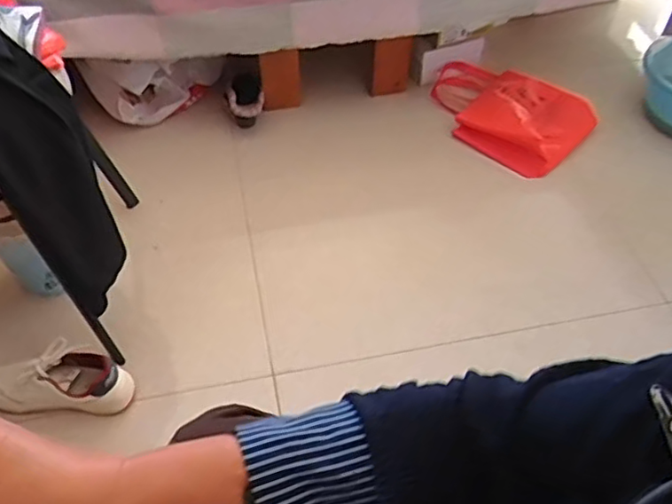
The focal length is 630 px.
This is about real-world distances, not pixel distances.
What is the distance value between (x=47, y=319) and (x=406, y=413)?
107.2 centimetres

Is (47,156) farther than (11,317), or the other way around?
(11,317)

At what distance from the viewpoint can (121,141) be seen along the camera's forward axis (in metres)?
1.44

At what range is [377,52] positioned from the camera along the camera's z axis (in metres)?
1.49

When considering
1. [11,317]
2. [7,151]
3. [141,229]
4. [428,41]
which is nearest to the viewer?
[7,151]

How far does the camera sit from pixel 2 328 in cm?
122.0

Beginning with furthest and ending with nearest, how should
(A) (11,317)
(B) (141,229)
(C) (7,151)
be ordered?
(B) (141,229)
(A) (11,317)
(C) (7,151)

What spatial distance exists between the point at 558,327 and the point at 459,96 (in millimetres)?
671

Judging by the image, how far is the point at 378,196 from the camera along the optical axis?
158.5 cm

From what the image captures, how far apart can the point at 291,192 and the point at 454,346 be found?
57.2 centimetres

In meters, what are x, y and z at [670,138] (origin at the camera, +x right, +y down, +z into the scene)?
(0.827, -0.279, 1.555)

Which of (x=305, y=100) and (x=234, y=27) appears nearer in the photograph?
(x=234, y=27)

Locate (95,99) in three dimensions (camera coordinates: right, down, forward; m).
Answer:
(-0.592, -0.374, 1.546)

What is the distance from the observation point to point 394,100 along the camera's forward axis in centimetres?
154.5

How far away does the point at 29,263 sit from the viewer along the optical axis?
1178mm

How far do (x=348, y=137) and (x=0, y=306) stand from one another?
0.85 meters

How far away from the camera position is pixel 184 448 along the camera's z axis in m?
0.35

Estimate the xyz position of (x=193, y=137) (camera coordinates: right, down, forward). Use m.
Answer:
(-0.338, -0.273, 1.495)

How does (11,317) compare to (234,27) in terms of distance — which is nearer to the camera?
(11,317)

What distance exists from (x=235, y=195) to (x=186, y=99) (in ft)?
1.06

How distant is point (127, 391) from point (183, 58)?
815 mm

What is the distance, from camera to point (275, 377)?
115.0cm

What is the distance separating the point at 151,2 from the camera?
1357 millimetres
